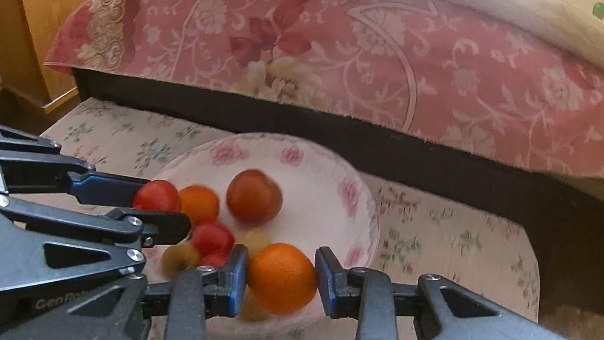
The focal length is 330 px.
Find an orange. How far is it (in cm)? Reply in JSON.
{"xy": [282, 282], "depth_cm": 12.8}
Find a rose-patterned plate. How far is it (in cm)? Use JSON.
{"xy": [329, 204], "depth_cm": 26.4}
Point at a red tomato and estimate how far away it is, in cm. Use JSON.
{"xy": [158, 194], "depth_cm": 17.6}
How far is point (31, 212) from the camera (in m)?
0.094
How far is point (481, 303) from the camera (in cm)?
6.5
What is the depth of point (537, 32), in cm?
18.6
